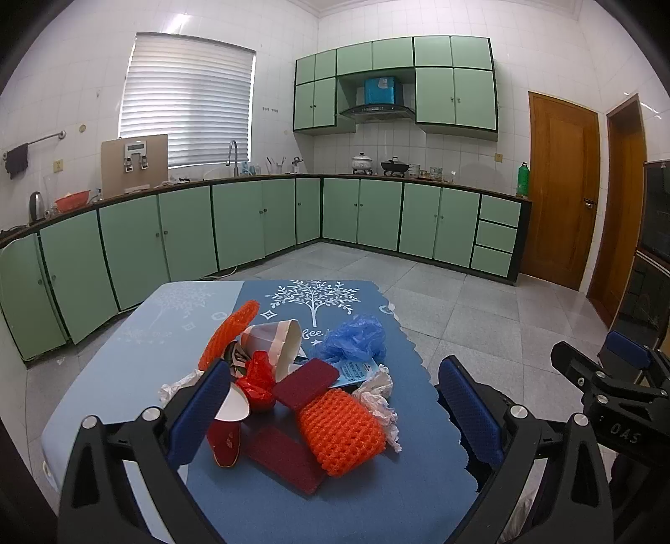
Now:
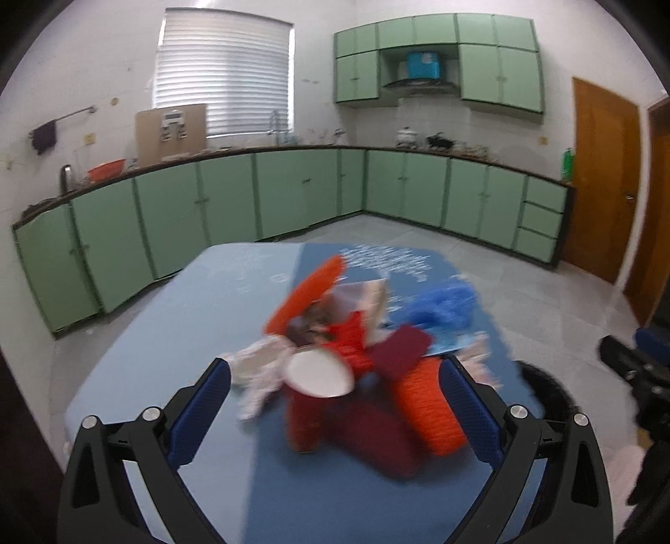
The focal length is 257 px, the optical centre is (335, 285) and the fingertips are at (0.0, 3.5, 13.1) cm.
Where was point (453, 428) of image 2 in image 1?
[340, 451]
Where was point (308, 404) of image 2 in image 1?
[223, 427]
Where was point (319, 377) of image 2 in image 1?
[227, 406]
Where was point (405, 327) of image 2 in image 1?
[314, 361]
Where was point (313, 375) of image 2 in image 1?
[223, 404]
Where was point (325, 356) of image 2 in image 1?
[231, 389]
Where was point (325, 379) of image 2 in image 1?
[231, 407]
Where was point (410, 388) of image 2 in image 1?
[309, 417]
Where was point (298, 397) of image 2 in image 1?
[214, 422]
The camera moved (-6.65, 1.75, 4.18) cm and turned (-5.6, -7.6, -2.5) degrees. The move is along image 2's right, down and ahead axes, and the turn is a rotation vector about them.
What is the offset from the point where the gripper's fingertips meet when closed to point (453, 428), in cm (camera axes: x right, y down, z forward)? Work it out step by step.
In image 1: (340, 451)
Lens distortion: too large to triangulate
Depth by eye ≈ 16.1 cm
Right of the camera ≈ 9.1 cm
Down from the camera ≈ 11.1 cm
Offset = (right, down, depth) - fingertips = (9.1, 11.1, 16.1) - (0.0, 3.5, 13.1) = (9.1, 7.6, 3.0) cm
Between the fingers? no
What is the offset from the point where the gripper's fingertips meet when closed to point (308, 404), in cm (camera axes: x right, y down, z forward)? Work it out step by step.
In image 1: (223, 427)
Lens distortion: too large to triangulate
Depth by eye ≈ 16.7 cm
Right of the camera ≈ -1.9 cm
Down from the camera ≈ 8.5 cm
Offset = (right, down, depth) - fingertips = (-1.9, 8.5, 16.7) - (0.0, 3.5, 13.1) = (-1.9, 5.0, 3.6) cm
Between the fingers? no
